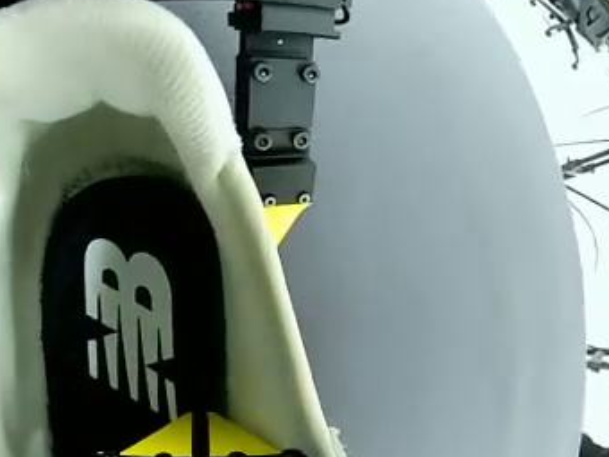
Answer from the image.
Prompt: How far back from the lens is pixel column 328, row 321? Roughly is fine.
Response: Approximately 17 cm

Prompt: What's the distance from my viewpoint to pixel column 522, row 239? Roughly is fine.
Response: Approximately 25 cm

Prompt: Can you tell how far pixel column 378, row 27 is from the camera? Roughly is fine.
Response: Approximately 24 cm

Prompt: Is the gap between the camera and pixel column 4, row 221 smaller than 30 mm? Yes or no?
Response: No

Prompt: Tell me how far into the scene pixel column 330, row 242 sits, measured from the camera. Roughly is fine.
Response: Approximately 18 cm

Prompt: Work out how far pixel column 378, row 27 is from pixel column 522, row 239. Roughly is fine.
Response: Approximately 18 cm

